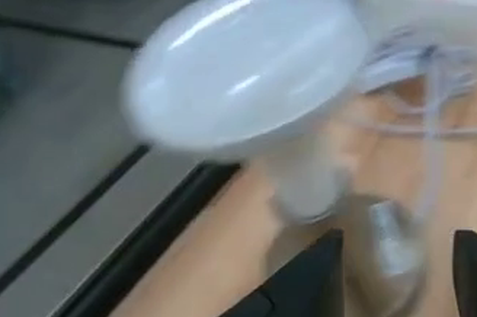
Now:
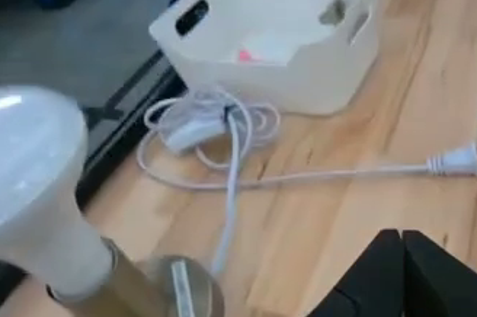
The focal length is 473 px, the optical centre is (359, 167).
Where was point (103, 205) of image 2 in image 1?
hidden
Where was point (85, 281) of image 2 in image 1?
[320, 204]
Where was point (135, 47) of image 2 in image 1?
hidden
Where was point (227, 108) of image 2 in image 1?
[430, 47]
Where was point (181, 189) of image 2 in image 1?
[368, 131]
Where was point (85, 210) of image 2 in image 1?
hidden
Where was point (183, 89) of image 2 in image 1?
hidden
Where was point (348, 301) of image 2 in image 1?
on the gripper
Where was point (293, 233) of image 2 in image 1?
out of view
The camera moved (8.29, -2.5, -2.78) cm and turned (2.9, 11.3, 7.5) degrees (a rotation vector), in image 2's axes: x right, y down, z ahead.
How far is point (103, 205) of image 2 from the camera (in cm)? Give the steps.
In image 1: hidden, so can't triangulate
Depth ~ 39.9 cm
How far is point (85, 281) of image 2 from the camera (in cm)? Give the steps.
In image 1: (320, 204)
Lens distortion: small
Without the rotation = (320, 204) rotated by (-2.9, -11.3, -7.5) degrees = (230, 241)
Parallax in x = 230 - 85 = 145 px
Pixels from centre = 230 - 359 = -129 px
Depth = (focal length * move right - pixels from centre * move ahead) / parallax = (473 * 8.29 - (-129) * (-2.78)) / 145 = (3921.17 - 358.62) / 145 = 3562.55 / 145 = 24.6 cm
